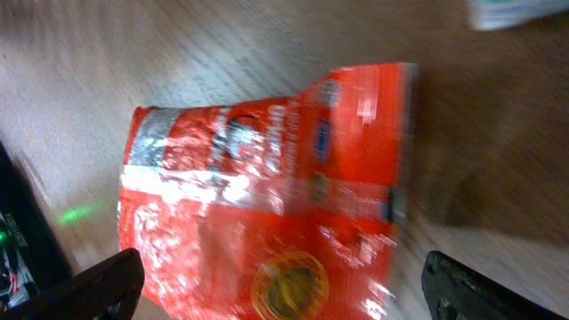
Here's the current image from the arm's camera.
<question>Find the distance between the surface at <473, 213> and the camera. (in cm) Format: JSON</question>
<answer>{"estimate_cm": 10.3}</answer>
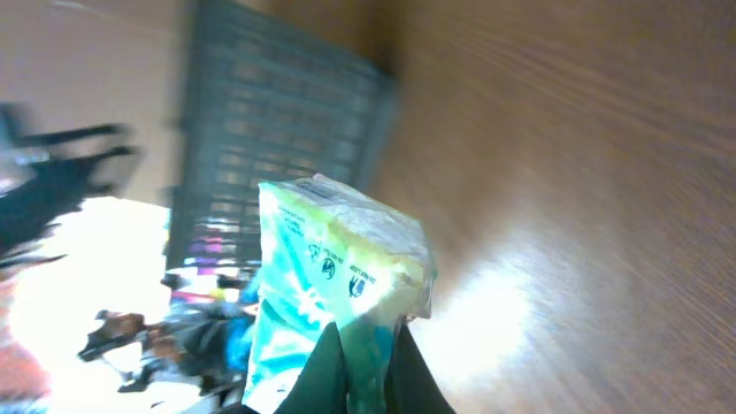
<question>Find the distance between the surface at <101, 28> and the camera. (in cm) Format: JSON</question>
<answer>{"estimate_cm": 67.1}</answer>
